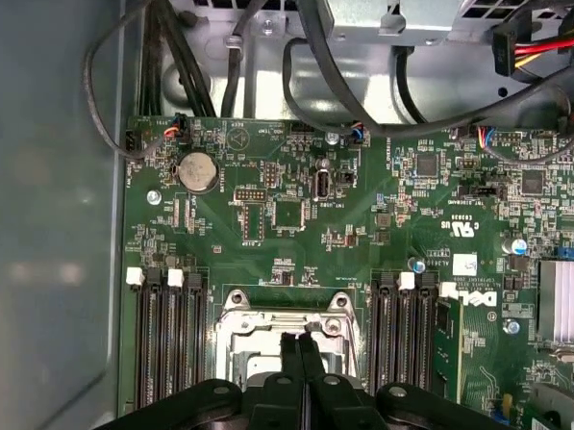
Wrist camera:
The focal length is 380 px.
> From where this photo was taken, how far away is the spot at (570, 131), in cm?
20.8 cm
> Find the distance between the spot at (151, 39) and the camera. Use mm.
220 mm
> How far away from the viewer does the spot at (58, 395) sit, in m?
0.151 m
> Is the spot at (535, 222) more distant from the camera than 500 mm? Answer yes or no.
no
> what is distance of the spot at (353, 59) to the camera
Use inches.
8.9 in
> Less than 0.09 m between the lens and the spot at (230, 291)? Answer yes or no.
no
